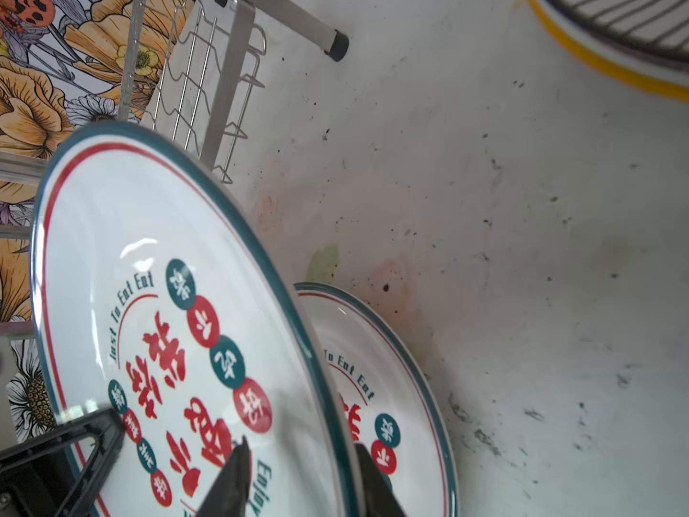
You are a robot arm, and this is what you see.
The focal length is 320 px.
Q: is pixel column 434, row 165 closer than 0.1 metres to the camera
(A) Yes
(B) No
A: B
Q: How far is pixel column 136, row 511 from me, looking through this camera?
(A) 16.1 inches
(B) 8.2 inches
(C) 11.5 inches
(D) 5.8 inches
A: D
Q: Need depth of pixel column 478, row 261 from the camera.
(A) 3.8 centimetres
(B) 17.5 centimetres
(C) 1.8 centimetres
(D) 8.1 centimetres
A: B
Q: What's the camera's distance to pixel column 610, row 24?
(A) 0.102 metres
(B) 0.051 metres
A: A
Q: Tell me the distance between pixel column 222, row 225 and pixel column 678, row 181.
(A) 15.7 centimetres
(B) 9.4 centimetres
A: A
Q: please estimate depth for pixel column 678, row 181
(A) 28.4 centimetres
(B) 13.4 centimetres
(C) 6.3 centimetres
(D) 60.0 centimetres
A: B
